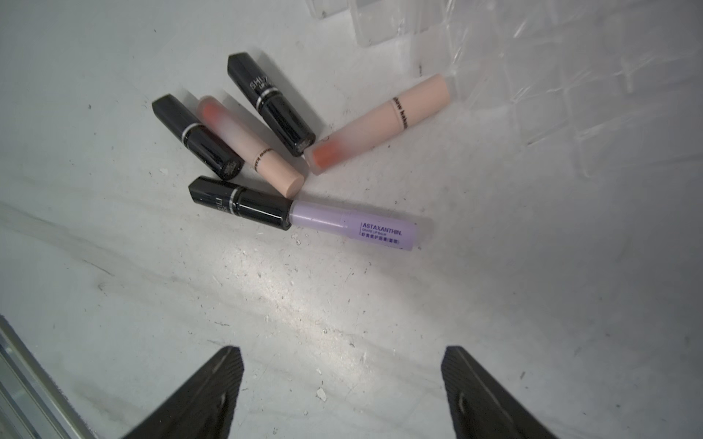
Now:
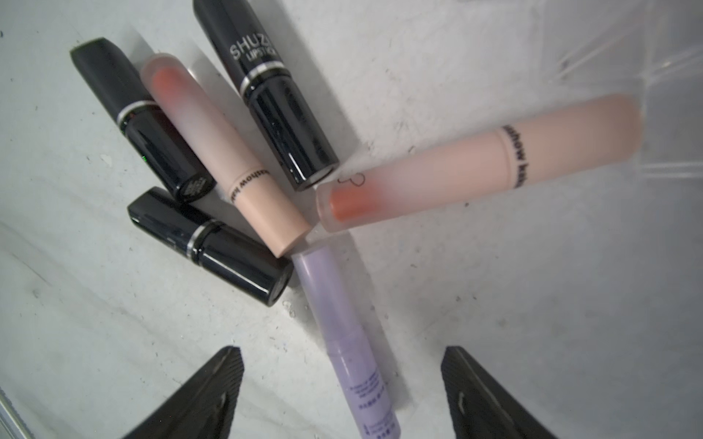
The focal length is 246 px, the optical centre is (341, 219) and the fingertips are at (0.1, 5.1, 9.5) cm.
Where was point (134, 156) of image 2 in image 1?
[186, 161]
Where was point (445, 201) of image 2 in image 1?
[372, 140]
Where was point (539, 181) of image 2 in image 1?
[415, 121]
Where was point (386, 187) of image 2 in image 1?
[341, 140]
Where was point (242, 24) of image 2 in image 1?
[254, 73]
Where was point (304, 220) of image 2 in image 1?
[298, 172]
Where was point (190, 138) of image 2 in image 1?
[226, 137]
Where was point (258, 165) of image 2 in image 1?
[268, 146]
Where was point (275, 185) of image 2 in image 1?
[279, 155]
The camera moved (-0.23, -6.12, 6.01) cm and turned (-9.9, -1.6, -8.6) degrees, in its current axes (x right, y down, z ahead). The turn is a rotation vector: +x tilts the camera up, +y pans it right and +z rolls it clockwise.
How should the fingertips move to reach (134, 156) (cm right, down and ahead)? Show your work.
Match in image 1: (186, 161)
Lens distortion: small
Without the rotation = (186, 161) rotated by (9.9, 1.6, 8.6) degrees = (200, 91)
Disparity in x = 200 - 134 = 66 px
Pixels from centre = 200 - 341 = -141 px
Depth = (focal length * move right - pixels from centre * move ahead) / disparity = (246 * (-0.23) - (-141) * 6.01) / 66 = (-56.58 - (-847.41)) / 66 = 790.83 / 66 = 12.0 cm
Right of the camera: about -10.1 cm
Down from the camera: about -2.9 cm
From the fingertips = (right, down, depth) - fingertips = (-10.1, -2.9, 12.0) - (0.1, 5.1, 9.5) = (-10.2, -8.0, 2.5) cm
Is that point where the fingertips would close? no
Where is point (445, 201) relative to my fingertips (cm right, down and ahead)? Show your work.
Match in image 1: (372, 140)
Lens distortion: small, but non-square pixels can throw off triangulation
Depth: about 8.1 cm
Right of the camera = (x - centre x) * depth / focal length = (445 - 341) * 8.1 / 246 = 3.4 cm
Down from the camera = (y - centre y) * depth / focal length = (201 - 219) * 8.1 / 246 = -0.6 cm
From the fingertips = (right, down, depth) - fingertips = (3.4, -0.6, 8.1) - (0.1, 5.1, 9.5) = (3.3, -5.7, -1.4) cm
Is that point where the fingertips would close? no
